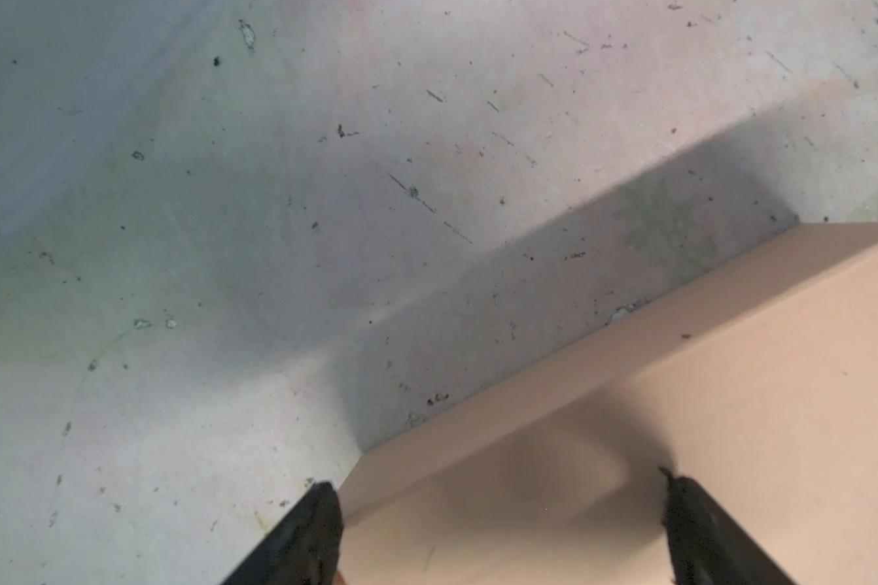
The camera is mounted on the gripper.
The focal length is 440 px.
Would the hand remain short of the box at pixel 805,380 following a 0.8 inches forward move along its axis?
nope
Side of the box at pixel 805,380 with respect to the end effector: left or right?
right
